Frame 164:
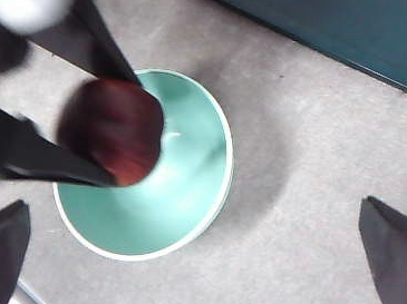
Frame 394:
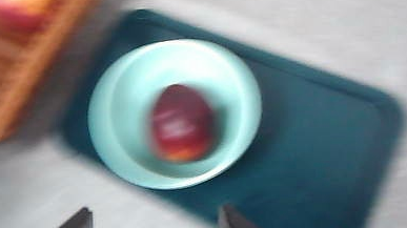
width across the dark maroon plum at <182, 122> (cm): 4.8
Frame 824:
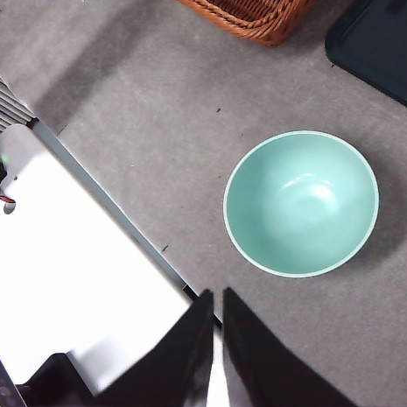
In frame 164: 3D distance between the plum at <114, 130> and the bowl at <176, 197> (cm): 12.7
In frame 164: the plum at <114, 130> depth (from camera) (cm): 23.8
